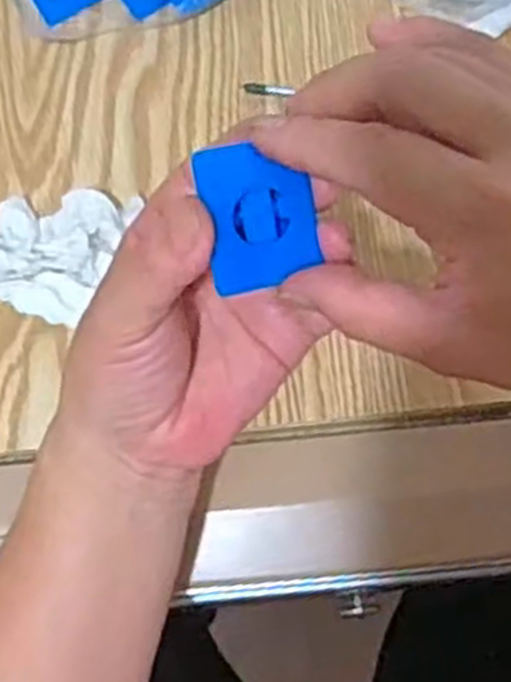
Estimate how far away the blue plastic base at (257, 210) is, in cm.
28.6
